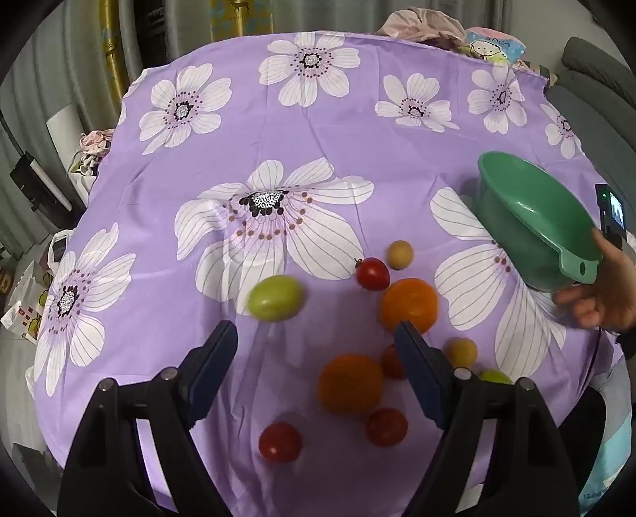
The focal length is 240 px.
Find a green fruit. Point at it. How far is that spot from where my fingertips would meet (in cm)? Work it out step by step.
Where the fingertips would meet: pixel (318, 323), depth ≈ 13.1 cm
Green fruit: pixel (276, 298), depth ≈ 18.3 cm
Forward = object depth - fingertip depth = 18.3 - 13.1 = 5.2 cm
Right of the fingertips ≈ -3.3 cm
Down from the fingertips ≈ -0.5 cm
Total distance = sqrt(forward^2 + right^2 + down^2) = sqrt(5.2^2 + (-3.3)^2 + (-0.5)^2) = 6.2 cm
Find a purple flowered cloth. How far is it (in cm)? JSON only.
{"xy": [318, 131], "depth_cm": 42.4}
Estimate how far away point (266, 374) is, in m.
0.167
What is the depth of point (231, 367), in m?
0.163
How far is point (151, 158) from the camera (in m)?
0.394
